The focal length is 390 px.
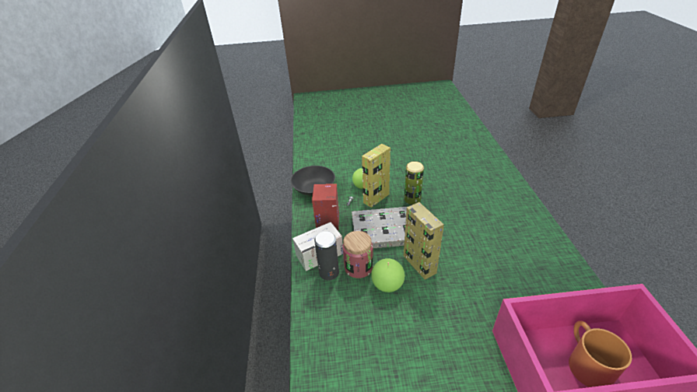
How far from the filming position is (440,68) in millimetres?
1889

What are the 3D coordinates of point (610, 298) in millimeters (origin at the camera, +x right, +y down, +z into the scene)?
(554, 216, 825)

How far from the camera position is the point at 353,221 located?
1.149 meters

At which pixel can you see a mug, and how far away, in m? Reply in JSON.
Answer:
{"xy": [602, 352], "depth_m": 0.813}

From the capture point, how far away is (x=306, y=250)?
1004mm

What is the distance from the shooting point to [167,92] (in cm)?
113.8

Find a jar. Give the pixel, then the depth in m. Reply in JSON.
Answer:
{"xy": [358, 254], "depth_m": 0.958}

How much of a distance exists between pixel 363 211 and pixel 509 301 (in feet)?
1.654

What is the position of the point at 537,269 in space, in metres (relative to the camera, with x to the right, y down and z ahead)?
(0.489, 0.191, 1.011)

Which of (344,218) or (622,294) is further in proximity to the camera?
(344,218)

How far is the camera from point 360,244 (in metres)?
0.963

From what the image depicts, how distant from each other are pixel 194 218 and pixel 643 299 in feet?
3.947

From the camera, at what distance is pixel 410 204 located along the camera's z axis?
1.221 m

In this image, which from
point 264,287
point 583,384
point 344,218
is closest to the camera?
point 583,384

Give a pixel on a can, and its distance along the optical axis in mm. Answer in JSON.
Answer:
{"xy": [413, 183], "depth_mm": 1166}

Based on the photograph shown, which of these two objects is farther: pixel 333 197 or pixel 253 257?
pixel 253 257

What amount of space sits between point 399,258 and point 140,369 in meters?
0.658

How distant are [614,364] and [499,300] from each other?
0.250 m

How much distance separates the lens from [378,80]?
1.894 metres

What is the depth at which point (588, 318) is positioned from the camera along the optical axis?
870 mm

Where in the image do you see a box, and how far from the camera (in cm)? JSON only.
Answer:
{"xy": [422, 239], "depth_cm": 93.8}
